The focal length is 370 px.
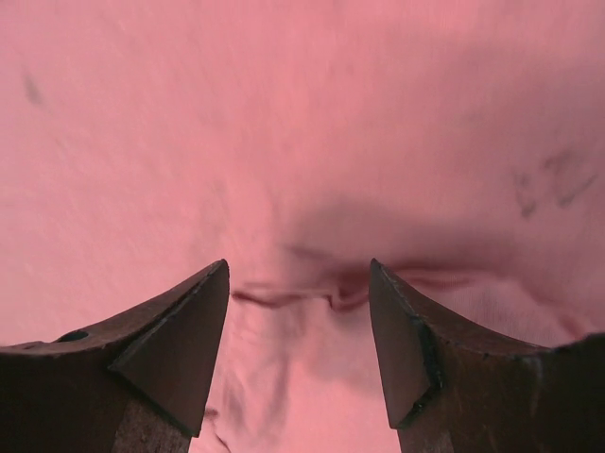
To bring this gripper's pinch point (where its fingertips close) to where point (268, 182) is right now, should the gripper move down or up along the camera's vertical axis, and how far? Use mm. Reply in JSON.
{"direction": "up", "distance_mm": 38}

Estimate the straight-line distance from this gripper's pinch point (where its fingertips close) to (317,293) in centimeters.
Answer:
3.8

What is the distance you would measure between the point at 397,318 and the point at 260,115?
0.362ft

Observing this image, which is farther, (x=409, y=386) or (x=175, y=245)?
(x=175, y=245)

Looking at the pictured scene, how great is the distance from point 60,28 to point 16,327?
0.191 metres

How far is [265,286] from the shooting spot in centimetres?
18.9

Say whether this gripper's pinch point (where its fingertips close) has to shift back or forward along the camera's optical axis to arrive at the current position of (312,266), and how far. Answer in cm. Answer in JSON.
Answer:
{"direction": "forward", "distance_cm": 3.0}

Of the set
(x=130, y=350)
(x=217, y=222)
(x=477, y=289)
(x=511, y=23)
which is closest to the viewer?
(x=130, y=350)

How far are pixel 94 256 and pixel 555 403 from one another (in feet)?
0.752

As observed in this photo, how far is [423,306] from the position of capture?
0.097 metres

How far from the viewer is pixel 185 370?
10.0cm

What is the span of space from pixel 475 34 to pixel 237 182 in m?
0.117

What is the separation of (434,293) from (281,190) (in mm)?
84

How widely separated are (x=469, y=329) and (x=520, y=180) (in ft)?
0.299

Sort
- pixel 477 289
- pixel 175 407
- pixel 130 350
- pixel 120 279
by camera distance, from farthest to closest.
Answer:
pixel 120 279 > pixel 477 289 > pixel 175 407 > pixel 130 350

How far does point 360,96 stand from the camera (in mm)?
154

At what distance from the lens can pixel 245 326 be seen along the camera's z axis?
0.649 feet

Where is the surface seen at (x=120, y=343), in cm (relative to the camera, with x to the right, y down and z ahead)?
(-3.6, 2.3, 7.0)

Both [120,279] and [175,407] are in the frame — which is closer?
[175,407]

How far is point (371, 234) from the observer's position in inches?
6.62

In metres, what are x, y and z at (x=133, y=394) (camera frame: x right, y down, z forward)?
(-0.034, 0.033, 0.071)

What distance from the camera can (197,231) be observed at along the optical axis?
0.191m

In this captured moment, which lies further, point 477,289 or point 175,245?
point 175,245

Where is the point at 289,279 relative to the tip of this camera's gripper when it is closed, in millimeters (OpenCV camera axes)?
(-5, 9, 35)

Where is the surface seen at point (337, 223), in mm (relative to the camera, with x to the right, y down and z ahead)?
(12, -1, 171)

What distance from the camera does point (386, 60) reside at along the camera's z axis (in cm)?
14.8

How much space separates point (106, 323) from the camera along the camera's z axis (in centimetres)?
8.6
